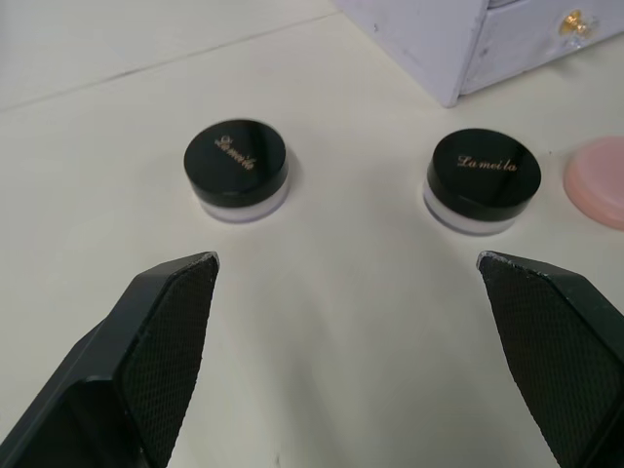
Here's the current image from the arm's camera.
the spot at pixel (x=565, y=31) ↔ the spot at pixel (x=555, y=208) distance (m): 0.128
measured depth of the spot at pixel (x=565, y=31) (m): 0.239
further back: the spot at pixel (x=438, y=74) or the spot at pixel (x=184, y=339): spot at pixel (x=438, y=74)
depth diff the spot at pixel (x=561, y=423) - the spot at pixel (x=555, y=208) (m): -0.125
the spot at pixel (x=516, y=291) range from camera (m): 0.084
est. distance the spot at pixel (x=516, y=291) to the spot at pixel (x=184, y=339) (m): 0.072
